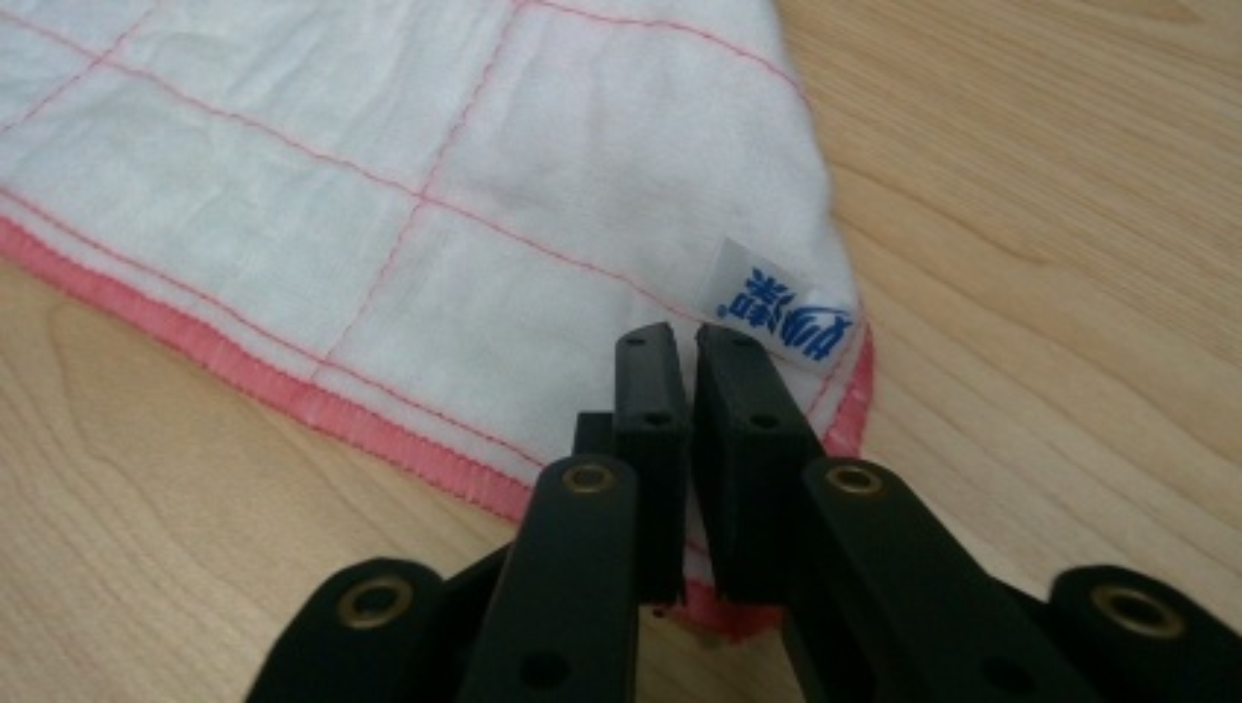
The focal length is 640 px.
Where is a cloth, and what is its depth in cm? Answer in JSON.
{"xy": [385, 197], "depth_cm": 12.0}
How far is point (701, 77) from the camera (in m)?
0.131
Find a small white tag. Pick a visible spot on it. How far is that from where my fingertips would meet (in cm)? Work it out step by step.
Where the fingertips would meet: at (670, 388), depth ≈ 11.2 cm
Small white tag: at (757, 300), depth ≈ 10.4 cm
Forward = object depth − fingertip depth = 10.4 − 11.2 = -0.8 cm
Right of the fingertips ≈ 1.4 cm
Down from the fingertips ≈ -1.5 cm
Distance = √(forward² + right² + down²) = √((-0.8)² + 1.4² + (-1.5)²) = 2.2 cm
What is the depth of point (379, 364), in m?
0.109
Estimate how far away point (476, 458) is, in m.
0.101
